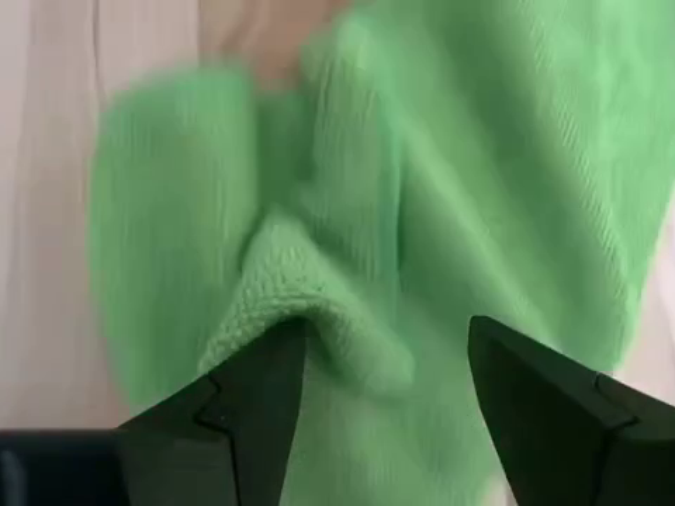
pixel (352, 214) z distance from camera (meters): 0.133
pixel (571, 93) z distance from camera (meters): 0.171
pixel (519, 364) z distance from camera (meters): 0.083
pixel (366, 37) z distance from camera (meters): 0.155
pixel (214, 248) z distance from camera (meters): 0.126
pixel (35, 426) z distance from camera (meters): 0.109
